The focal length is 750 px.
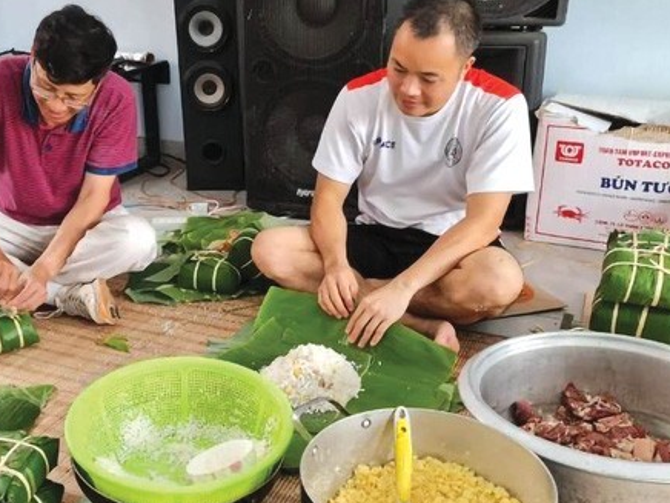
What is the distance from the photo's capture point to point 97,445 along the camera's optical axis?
112 cm

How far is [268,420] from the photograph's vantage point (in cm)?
116

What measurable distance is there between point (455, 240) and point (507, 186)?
16cm

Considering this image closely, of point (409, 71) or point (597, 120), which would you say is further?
point (597, 120)

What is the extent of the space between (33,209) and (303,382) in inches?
36.4

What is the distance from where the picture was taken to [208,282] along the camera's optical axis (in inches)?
76.4

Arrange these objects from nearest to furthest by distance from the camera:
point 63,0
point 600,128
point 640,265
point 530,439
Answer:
point 530,439 → point 640,265 → point 600,128 → point 63,0

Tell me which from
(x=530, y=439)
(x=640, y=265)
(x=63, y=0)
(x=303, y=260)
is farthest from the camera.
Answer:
(x=63, y=0)

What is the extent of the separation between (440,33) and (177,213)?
156cm

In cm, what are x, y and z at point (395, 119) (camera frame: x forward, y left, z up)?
(170, -13, 30)

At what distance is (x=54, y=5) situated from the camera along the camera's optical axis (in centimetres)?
337

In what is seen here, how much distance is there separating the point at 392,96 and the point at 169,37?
6.33 feet

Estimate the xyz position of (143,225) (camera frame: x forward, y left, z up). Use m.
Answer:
(1.93, 0.50, 0.07)

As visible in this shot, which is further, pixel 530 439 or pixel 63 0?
pixel 63 0

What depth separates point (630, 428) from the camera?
1257mm

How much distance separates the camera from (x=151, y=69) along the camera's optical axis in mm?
3186

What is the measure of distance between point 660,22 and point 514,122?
127 centimetres

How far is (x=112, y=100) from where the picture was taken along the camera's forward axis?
176 centimetres

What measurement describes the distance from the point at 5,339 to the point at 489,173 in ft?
3.62

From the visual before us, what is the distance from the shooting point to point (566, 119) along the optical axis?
235 cm

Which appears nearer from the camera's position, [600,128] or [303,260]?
[303,260]

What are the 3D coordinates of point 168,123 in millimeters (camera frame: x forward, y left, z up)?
(3450, 772, 591)

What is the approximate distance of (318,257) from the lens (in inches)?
69.1
